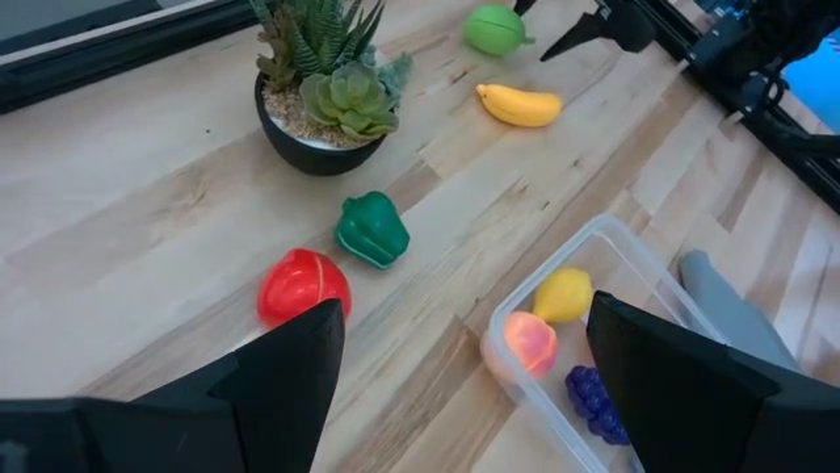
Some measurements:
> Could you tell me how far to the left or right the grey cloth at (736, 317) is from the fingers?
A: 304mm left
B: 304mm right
B
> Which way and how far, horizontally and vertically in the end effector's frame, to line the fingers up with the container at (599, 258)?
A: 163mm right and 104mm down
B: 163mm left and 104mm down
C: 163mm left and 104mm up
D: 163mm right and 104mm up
A
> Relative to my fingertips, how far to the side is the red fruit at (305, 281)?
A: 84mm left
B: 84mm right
A
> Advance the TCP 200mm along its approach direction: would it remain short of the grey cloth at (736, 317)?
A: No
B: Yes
B
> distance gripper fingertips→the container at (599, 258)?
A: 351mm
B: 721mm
A
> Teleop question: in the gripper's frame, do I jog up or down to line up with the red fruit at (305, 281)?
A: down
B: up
A
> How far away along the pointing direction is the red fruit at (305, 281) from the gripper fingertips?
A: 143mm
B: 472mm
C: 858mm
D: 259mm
A
